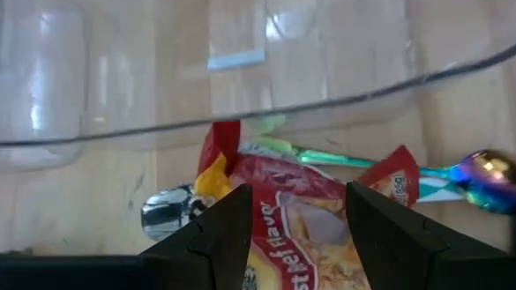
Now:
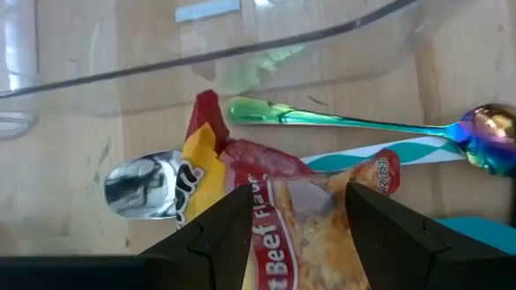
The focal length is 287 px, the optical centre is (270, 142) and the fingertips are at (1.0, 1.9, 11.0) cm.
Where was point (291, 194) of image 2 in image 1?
[307, 226]
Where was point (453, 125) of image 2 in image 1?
[454, 167]
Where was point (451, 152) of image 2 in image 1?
[452, 192]
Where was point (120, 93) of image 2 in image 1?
[156, 136]
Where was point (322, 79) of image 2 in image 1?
[336, 124]
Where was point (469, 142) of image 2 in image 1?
[469, 182]
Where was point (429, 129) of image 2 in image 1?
[432, 170]
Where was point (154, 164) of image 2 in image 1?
[187, 193]
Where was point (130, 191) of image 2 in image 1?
[166, 217]
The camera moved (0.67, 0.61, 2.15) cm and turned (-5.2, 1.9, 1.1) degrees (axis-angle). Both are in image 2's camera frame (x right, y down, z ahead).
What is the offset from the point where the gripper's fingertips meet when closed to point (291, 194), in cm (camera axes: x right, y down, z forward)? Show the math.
Same point in image 1: (307, 226)
Lens distortion: small
With the camera's turn undone = (307, 226) rotated by (5.2, -1.9, -1.1) degrees = (298, 198)
Shift in x = 298 - 291 = 7 px, too small to triangulate
Estimated depth ~ 10.5 cm
Right of the camera = (x - centre x) * depth / focal length = (291 - 270) * 10.5 / 287 = 0.8 cm
Down from the camera = (y - centre y) * depth / focal length = (194 - 142) * 10.5 / 287 = 1.9 cm
Offset = (right, down, depth) - fingertips = (0.8, 1.9, 10.5) - (1.0, 1.9, 11.0) = (-0.2, 0.0, -0.5) cm
Would the fingertips close on that exact spot? yes
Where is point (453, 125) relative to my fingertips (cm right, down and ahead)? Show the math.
Same point in image 1: (454, 167)
Lens distortion: small
With the camera's turn undone = (454, 167) rotated by (5.2, -1.9, -1.1) degrees = (440, 137)
Shift in x = 440 - 453 = -13 px
Pixels from centre = 440 - 270 = 170 px
Depth = (focal length * move right - pixels from centre * move ahead) / shift = (287 * 0.67 - 170 * 2.15) / (-13) = (192.29 - 365.5) / (-13) = -173.21 / (-13) = 13.3 cm
Right of the camera ~ 8.6 cm
Down from the camera ~ -0.8 cm
Offset = (right, down, depth) - fingertips = (8.6, -0.8, 13.3) - (1.0, 1.9, 11.0) = (7.6, -2.7, 2.3) cm
Would the fingertips close on that exact spot? no
